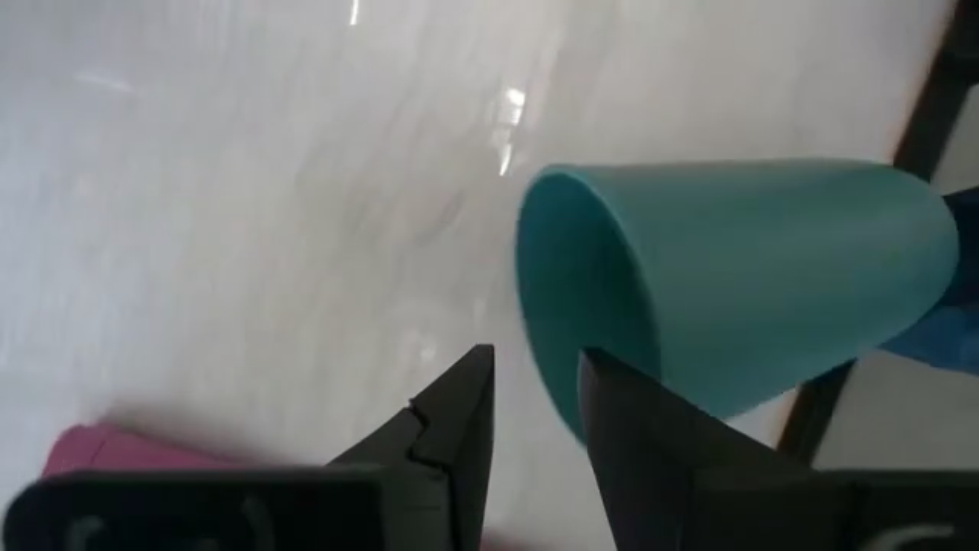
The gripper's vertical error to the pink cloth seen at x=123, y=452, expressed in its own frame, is 7.7 centimeters down.
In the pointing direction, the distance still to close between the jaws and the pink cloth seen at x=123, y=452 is 6.4 centimeters.
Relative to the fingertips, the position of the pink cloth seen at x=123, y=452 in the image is lower.
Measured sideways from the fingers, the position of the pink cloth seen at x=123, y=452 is 15.9 centimeters to the left.
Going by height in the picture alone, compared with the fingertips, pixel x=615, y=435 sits lower.
